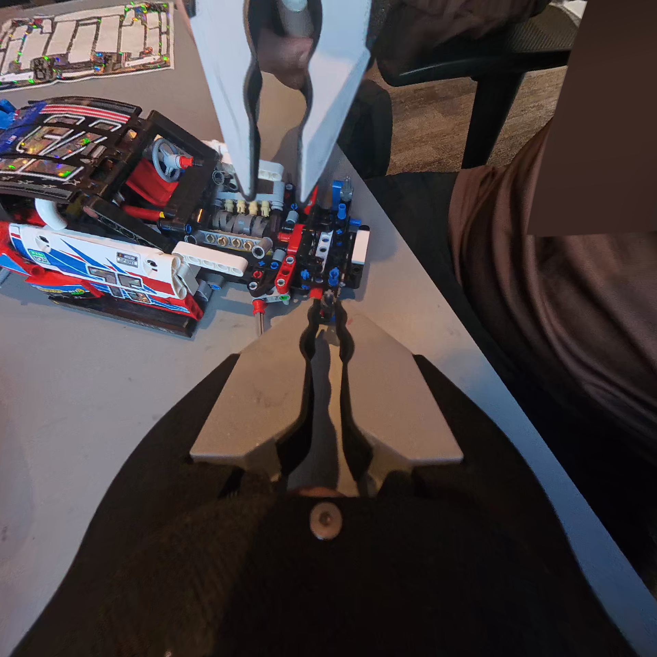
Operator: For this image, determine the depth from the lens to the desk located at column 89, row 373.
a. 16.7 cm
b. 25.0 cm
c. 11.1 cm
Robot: a
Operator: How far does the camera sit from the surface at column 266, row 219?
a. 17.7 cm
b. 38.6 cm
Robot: a
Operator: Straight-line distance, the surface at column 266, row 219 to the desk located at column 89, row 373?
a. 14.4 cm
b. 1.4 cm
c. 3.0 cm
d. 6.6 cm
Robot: a
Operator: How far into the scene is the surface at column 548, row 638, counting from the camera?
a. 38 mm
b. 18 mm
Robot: a
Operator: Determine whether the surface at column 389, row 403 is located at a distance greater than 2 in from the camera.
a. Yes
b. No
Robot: a
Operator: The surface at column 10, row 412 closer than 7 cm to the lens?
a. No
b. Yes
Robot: a
